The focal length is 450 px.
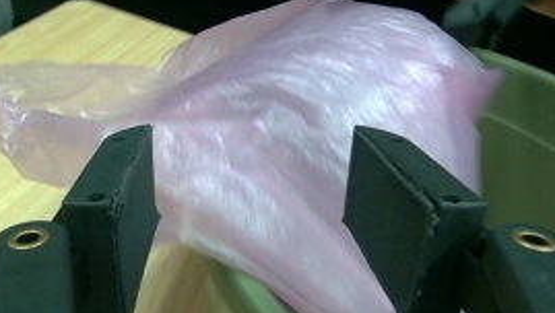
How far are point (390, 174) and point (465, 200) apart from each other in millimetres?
15

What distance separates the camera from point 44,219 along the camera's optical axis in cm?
34.4

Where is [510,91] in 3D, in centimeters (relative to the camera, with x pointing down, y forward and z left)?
(-3.4, 25.5, -12.2)

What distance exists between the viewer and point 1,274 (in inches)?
2.22

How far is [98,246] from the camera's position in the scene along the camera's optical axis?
0.231ft

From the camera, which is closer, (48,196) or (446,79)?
(446,79)

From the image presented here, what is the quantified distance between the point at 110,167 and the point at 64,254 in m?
0.023

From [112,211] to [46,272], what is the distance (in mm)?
15

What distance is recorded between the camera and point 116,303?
0.075 m

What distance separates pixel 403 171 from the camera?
86 mm

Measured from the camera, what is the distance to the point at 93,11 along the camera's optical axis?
2.007 feet

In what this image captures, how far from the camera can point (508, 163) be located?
263 millimetres

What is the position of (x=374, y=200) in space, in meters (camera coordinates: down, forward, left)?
(0.009, 0.094, -0.019)

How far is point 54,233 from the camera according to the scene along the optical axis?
6.6 cm

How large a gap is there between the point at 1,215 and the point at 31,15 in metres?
1.406

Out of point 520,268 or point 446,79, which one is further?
point 446,79

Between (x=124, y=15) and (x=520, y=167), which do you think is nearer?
(x=520, y=167)
